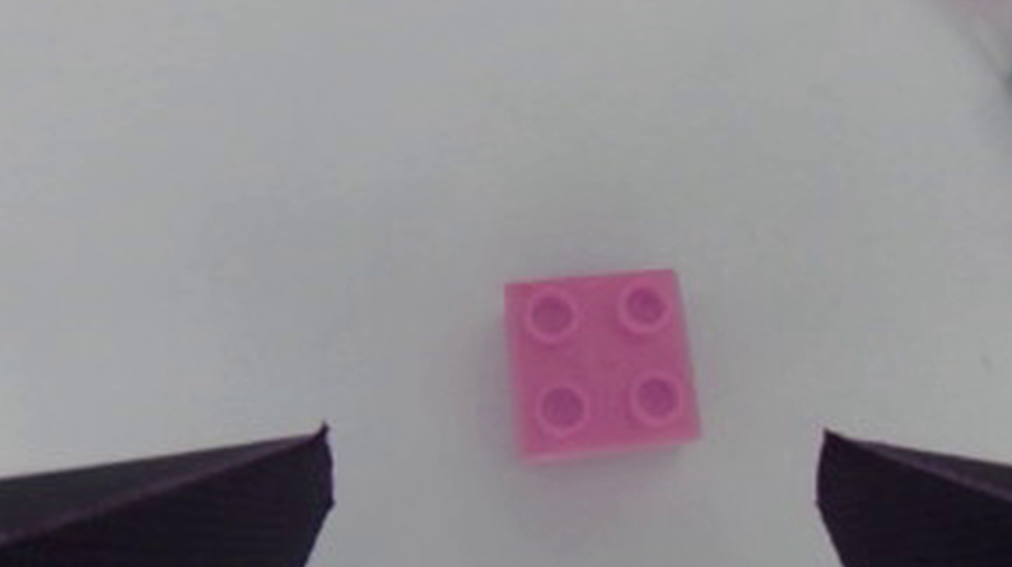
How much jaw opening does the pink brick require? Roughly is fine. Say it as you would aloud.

thirty-one millimetres

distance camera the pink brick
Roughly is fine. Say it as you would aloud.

one hundred thirty-seven millimetres

